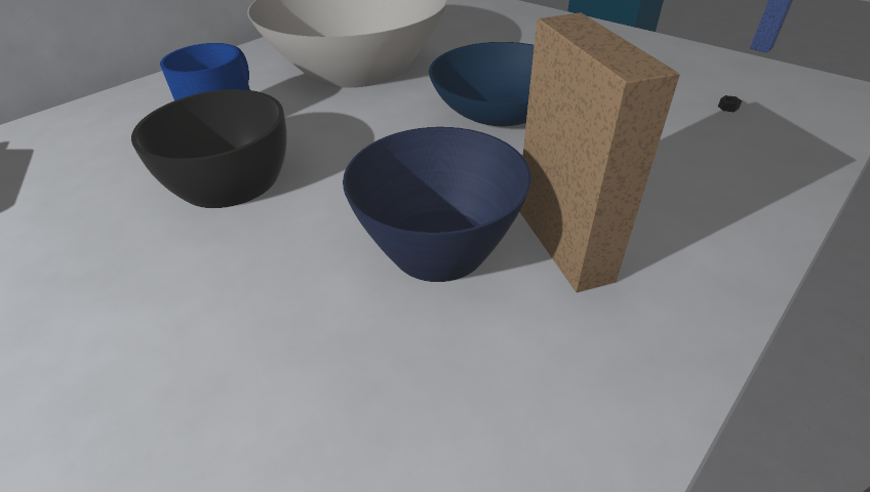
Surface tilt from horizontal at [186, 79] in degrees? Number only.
90
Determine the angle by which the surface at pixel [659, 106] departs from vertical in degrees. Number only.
0
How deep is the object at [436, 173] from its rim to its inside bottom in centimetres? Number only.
7
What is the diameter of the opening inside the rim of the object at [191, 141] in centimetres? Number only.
12
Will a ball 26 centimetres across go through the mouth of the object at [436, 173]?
no
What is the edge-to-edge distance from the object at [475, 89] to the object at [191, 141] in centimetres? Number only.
16
